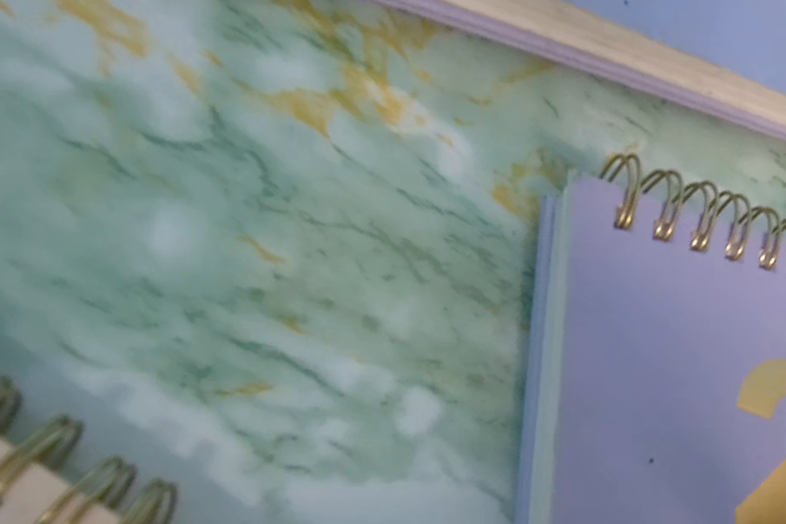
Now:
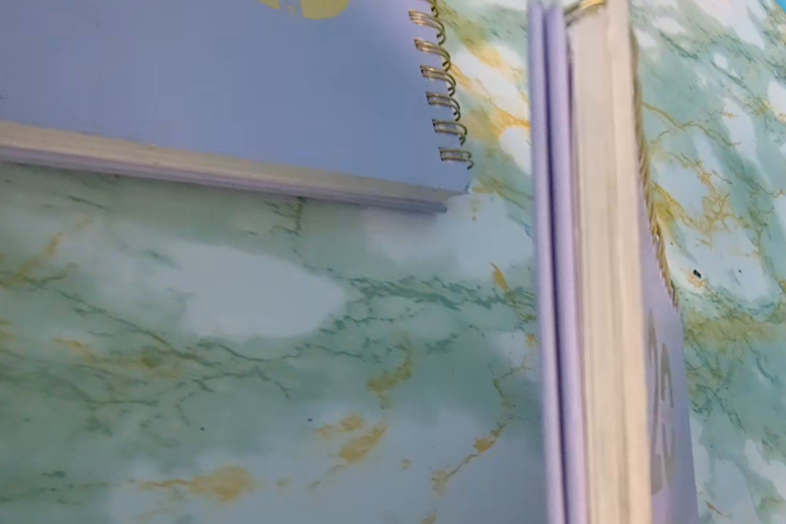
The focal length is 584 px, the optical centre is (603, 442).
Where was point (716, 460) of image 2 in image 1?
out of view
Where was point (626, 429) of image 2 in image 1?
moved
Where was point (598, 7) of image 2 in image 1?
moved
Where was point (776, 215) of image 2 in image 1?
out of view
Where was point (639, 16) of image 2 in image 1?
out of view
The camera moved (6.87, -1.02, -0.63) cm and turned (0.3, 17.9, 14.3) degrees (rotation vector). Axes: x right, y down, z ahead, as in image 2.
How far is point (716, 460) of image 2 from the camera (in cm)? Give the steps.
Same point in image 1: out of view, so can't triangulate
Estimated depth: about 25.6 cm
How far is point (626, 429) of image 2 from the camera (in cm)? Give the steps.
Same point in image 1: it moved, so can't triangulate
Estimated depth: about 7.0 cm
